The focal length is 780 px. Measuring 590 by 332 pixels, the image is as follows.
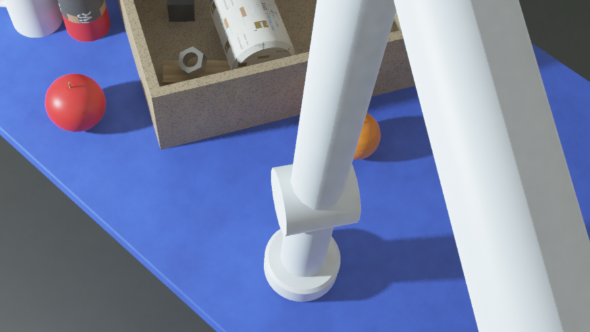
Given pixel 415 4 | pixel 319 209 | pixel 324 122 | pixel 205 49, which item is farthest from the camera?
pixel 205 49

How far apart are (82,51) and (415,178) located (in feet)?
1.575

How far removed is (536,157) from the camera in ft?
1.005

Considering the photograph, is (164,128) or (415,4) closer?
(415,4)

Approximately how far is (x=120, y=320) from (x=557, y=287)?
1545 millimetres

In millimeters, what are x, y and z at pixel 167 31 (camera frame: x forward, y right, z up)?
(1080, -177, 186)

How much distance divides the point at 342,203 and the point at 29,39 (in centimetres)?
56.4

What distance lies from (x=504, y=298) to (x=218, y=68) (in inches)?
30.40

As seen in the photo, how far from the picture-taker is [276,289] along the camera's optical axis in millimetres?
902

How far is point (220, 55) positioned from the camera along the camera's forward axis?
3.502ft

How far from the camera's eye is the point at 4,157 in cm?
190.3

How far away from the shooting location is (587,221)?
986 millimetres

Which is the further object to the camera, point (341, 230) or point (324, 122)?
point (341, 230)

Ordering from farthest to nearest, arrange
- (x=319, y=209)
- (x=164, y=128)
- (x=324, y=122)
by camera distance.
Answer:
(x=164, y=128) → (x=319, y=209) → (x=324, y=122)

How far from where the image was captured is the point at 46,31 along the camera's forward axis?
106.1 cm

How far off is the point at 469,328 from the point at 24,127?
0.606 meters

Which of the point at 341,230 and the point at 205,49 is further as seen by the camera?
the point at 205,49

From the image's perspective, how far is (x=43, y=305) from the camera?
68.30 inches

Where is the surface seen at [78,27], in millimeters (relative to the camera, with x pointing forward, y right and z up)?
(1041, -290, 184)

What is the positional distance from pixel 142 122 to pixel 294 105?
0.199 m

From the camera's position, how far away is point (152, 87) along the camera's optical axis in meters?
0.896

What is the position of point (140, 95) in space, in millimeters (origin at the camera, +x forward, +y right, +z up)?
(1032, -205, 94)

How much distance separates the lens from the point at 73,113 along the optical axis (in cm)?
94.8
